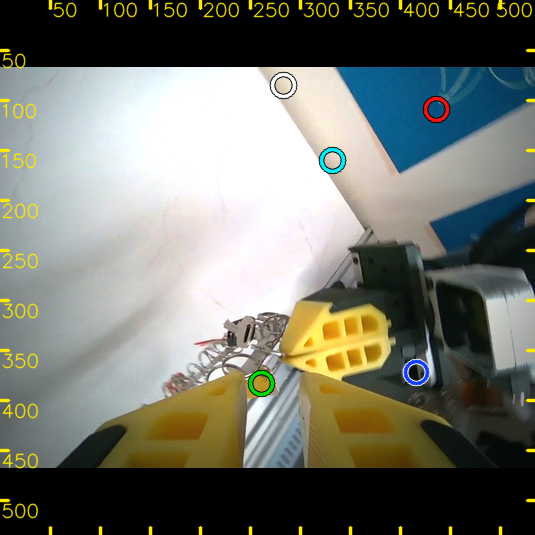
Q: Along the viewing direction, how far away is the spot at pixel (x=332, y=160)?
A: Its depth is about 75.0 cm.
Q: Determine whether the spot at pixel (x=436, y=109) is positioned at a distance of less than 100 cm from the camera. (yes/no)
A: yes
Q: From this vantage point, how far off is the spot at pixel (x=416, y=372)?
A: Depth: 22.4 cm.
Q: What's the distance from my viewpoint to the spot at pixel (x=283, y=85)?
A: 71.4 cm from the camera.
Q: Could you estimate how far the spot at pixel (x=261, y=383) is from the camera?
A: It's 19.4 cm away.
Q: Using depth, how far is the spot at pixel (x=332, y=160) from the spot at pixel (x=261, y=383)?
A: Straight line: 65.5 cm.
